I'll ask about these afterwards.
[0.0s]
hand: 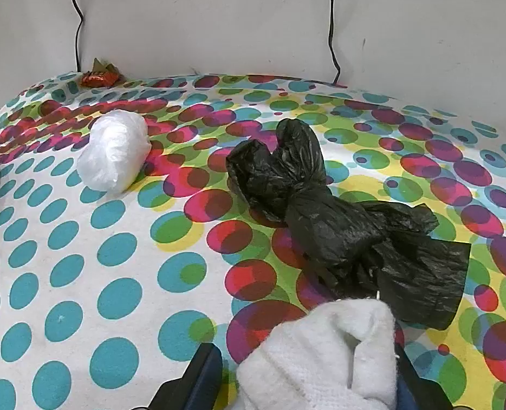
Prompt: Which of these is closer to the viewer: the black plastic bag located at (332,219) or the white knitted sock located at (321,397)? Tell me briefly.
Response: The white knitted sock.

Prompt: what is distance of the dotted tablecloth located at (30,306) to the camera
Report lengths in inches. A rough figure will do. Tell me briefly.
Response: 6 inches.

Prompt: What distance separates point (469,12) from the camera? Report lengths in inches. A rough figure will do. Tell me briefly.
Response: Around 8 inches.

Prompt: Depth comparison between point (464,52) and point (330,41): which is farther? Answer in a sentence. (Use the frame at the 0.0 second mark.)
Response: Point (330,41) is the farther one.

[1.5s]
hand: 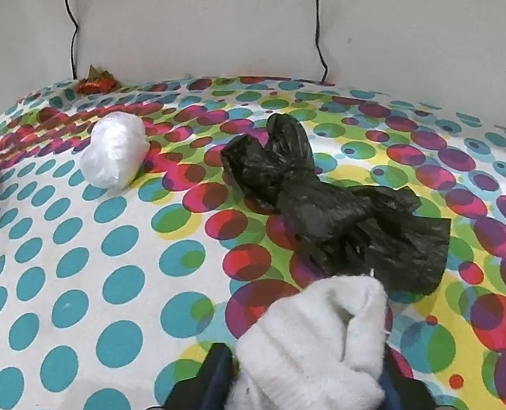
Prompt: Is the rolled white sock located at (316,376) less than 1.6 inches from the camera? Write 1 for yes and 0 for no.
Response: 0

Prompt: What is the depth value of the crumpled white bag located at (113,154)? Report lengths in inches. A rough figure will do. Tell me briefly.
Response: Approximately 8 inches.

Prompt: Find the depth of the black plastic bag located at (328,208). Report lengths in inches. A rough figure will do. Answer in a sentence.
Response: It's roughly 5 inches from the lens.

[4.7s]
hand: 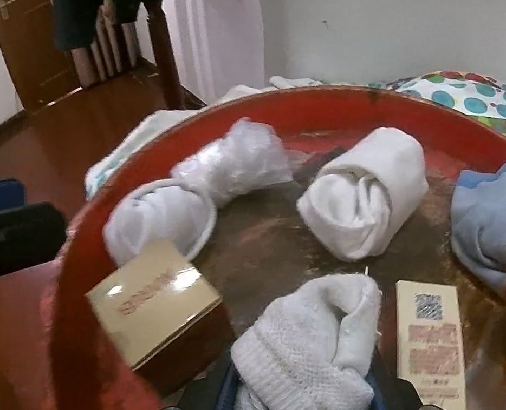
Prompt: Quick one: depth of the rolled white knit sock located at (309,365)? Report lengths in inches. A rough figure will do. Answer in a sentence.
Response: I'd say 3 inches.

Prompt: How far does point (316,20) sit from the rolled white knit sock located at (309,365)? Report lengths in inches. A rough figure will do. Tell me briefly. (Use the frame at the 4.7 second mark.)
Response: Around 27 inches, point to point.

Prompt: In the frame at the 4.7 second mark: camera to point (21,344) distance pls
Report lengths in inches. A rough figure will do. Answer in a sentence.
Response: It's about 33 inches away.

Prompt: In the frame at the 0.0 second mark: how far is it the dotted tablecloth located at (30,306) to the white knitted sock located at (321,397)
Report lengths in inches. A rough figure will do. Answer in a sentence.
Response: My estimate is 6 inches.

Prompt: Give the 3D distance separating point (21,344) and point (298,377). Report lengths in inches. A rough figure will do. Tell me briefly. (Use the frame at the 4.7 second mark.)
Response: Estimated: 45 inches.

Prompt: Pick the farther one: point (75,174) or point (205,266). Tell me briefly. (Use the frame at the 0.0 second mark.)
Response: Farther: point (75,174)

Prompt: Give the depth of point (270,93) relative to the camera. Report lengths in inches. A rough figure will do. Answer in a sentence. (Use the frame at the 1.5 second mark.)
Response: That's 12 inches.

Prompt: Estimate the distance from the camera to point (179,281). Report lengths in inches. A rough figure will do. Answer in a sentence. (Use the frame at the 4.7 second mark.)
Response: Its depth is about 5 inches.

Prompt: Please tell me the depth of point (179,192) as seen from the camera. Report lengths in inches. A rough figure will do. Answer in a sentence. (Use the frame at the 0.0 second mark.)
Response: It's about 8 inches away.

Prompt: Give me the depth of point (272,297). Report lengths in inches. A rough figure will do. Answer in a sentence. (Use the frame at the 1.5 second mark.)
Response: The camera is 6 inches from point (272,297).

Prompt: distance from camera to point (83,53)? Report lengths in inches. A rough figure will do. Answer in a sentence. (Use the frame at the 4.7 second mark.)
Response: Its depth is about 80 inches.

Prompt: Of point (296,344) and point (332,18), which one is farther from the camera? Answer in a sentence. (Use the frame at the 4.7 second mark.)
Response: That's point (332,18).

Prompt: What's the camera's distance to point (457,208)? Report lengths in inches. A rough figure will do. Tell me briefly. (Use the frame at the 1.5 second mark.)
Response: Depth: 7 inches.

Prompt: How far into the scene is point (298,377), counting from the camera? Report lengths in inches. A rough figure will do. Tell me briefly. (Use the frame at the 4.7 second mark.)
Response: About 3 inches.

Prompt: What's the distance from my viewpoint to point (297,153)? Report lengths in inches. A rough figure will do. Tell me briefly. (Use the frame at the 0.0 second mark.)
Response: Somewhere near 7 inches.

